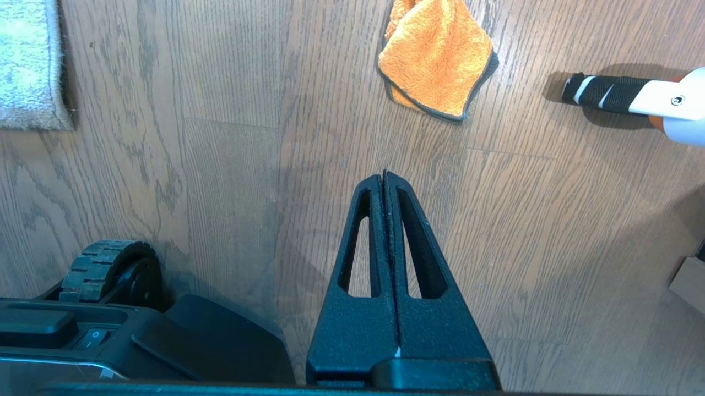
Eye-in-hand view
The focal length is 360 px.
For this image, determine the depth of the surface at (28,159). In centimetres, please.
49.1 cm
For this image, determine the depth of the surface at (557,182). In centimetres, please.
48.1 cm
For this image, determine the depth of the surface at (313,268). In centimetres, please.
53.7 cm
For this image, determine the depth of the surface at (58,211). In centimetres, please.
51.9 cm
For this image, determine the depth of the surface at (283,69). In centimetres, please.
43.9 cm
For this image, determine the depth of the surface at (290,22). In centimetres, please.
42.0 cm
